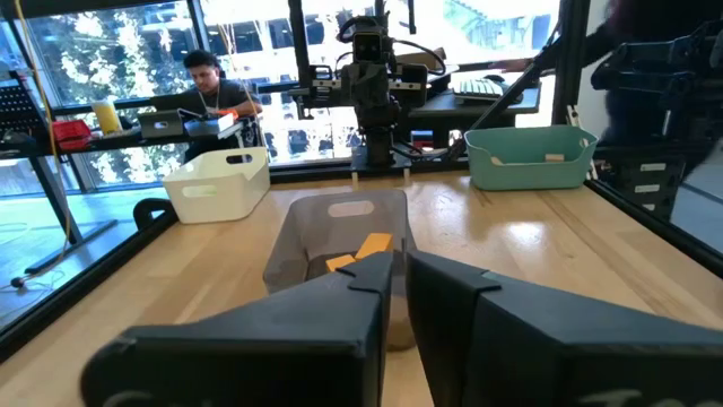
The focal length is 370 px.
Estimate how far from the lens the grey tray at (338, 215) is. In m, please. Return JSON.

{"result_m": 0.47}

